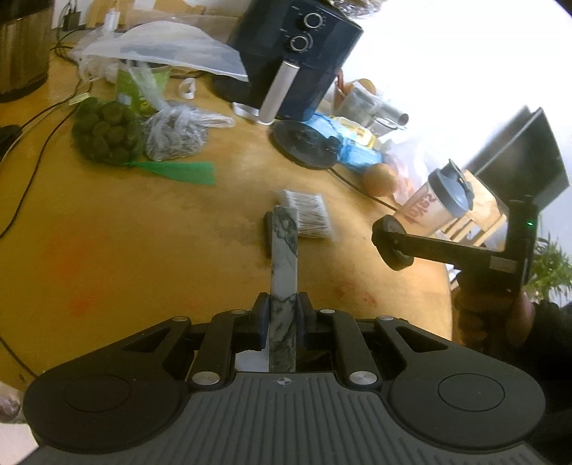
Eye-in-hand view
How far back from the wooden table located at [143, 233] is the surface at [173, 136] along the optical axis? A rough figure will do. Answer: 72 mm
